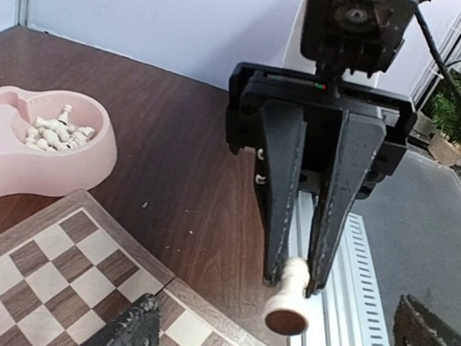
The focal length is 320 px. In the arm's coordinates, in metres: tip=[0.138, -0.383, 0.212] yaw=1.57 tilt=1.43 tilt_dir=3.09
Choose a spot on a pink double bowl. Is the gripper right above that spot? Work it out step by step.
Pink double bowl: at (3, 166)
Where the gripper would land: (277, 317)
Gap right in the image ≈ -0.258 m
Gap up in the image ≈ 0.148 m
Image right, in the arm's axes = (cos(yaw), sin(yaw)) = (cos(1.57), sin(1.57)) = (0.001, 1.000)
Image up, in the arm's axes = (-sin(yaw), cos(yaw)) = (-1.000, 0.001)
Move = gap right · image right + gap up · image up = -0.258 · (0.001, 1.000) + 0.148 · (-1.000, 0.001) = (-0.148, -0.258) m
New position = tip + move = (0.138, -0.383) + (-0.148, -0.258) = (-0.010, -0.641) m
Distance to move = √((-0.148)² + (-0.258)²) = 0.297 m
Lined up (within 0.02 m)? 0.297 ≥ 0.02, so no
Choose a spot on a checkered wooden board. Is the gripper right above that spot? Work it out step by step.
Checkered wooden board: at (40, 295)
Where the gripper would land: (277, 317)
Gap right in the image ≈ -0.148 m
Gap up in the image ≈ 0.046 m
Image right, in the arm's axes = (cos(yaw), sin(yaw)) = (cos(1.57), sin(1.57)) = (0.001, 1.000)
Image up, in the arm's axes = (-sin(yaw), cos(yaw)) = (-1.000, 0.001)
Move = gap right · image right + gap up · image up = -0.148 · (0.001, 1.000) + 0.046 · (-1.000, 0.001) = (-0.046, -0.148) m
New position = tip + move = (0.138, -0.383) + (-0.046, -0.148) = (0.092, -0.531) m
Distance to move = √((-0.046)² + (-0.148)²) = 0.155 m
Lined up (within 0.02 m)? 0.155 ≥ 0.02, so no
